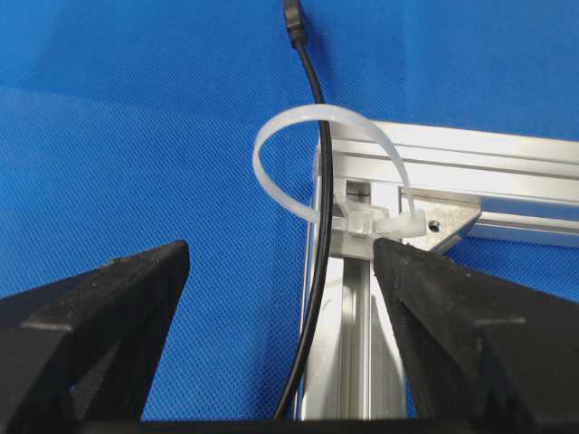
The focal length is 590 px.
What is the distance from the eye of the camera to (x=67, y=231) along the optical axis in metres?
0.215

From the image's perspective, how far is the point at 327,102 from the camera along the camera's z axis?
25.5 cm

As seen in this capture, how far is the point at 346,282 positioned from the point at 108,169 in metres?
0.108

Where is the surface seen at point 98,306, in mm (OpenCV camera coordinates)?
(-33, 14, 102)

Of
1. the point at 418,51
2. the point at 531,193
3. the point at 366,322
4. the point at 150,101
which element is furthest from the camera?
the point at 418,51

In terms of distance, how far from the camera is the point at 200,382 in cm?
18.9

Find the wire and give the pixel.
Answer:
(327,163)

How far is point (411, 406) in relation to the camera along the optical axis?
0.608 feet

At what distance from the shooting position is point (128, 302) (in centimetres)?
11.4

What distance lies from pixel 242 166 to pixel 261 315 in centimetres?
6.4

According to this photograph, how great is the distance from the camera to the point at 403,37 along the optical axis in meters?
0.280

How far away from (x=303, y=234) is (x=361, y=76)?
88 millimetres

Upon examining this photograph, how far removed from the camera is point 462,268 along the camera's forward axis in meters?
0.121

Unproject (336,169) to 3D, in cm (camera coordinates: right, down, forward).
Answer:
(1.7, -1.9, 19.9)

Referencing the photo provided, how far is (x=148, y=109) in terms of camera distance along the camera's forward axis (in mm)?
247

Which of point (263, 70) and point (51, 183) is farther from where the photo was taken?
point (263, 70)

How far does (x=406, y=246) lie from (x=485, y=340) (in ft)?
0.167

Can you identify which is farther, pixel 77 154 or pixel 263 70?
pixel 263 70
